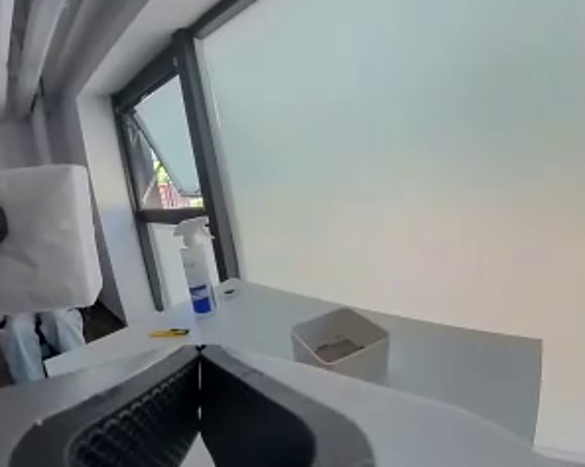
Operator: What's the camera's distance to the container at column 339, row 341?
Robot: 53.5 cm
Operator: Estimate how far from the lens the point at column 24, row 239 is.
Robot: 12.9 cm
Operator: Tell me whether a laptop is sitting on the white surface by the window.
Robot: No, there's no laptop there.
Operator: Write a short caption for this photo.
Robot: Gripper over a white surface beside a frosted window
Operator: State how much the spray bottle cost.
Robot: Can't tell from the photo.
